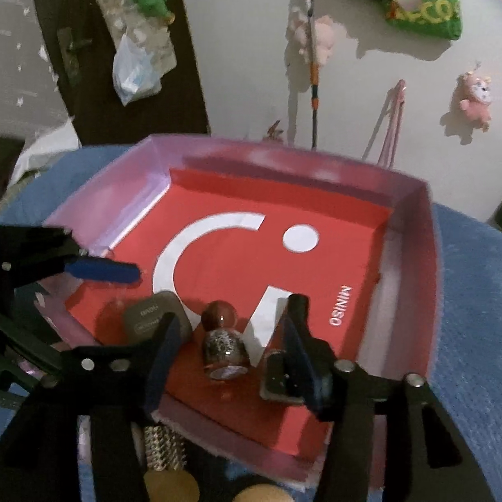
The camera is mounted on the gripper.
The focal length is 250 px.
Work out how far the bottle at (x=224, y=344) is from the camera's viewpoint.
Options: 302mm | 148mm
148mm
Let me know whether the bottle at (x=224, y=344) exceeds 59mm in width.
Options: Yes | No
No
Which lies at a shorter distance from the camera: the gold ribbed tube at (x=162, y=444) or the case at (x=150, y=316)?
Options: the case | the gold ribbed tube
the gold ribbed tube
